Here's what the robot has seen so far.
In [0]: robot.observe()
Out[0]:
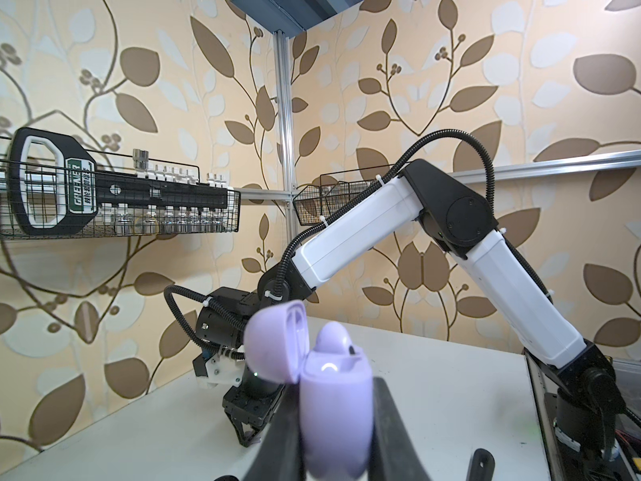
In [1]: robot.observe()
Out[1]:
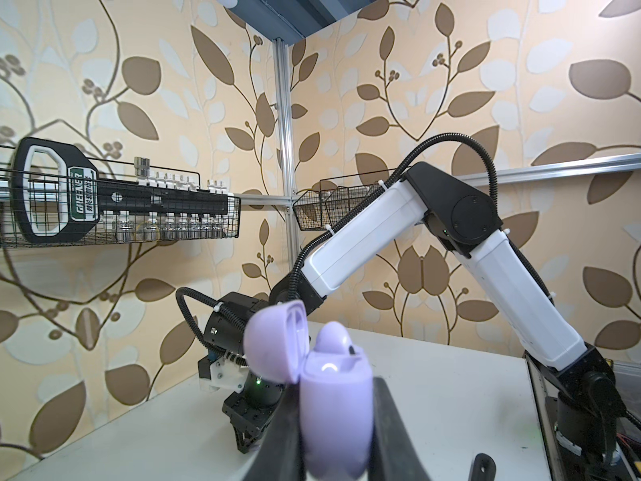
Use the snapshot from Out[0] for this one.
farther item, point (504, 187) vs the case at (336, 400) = point (504, 187)
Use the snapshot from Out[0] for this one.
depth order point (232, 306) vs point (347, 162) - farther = point (347, 162)
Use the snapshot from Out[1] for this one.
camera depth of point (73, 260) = 53.0 centimeters
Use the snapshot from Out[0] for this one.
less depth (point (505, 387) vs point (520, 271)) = point (520, 271)
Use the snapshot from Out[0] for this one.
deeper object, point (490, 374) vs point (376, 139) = point (376, 139)
